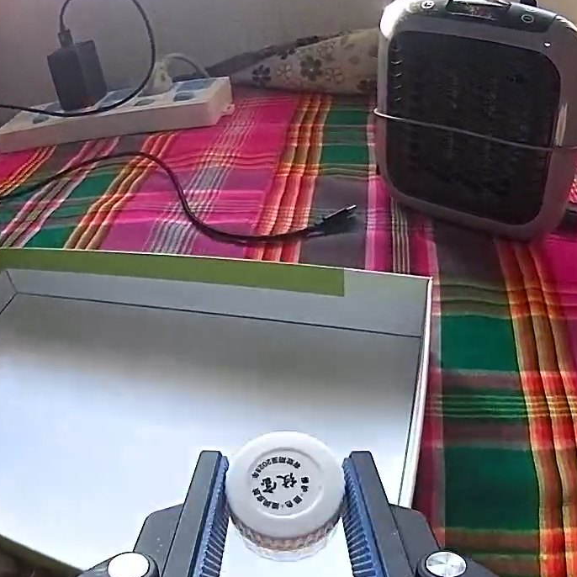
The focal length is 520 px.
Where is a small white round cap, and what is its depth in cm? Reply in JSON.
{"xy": [285, 484], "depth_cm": 10.8}
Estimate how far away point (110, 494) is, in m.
0.189
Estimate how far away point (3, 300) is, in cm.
27.8
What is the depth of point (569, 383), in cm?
20.5
